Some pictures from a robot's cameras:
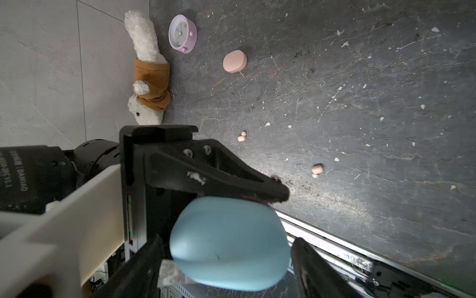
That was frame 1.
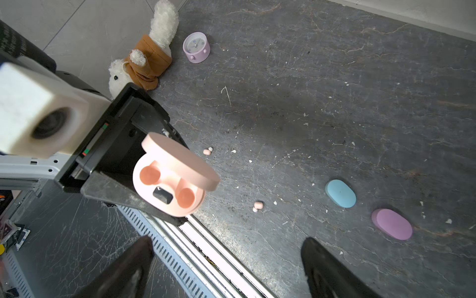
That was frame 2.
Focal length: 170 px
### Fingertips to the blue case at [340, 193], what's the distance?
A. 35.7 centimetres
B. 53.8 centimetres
A

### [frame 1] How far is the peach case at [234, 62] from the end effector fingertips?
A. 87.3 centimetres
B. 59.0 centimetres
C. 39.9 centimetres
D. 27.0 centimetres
C

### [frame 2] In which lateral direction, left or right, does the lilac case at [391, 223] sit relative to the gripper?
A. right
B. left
A

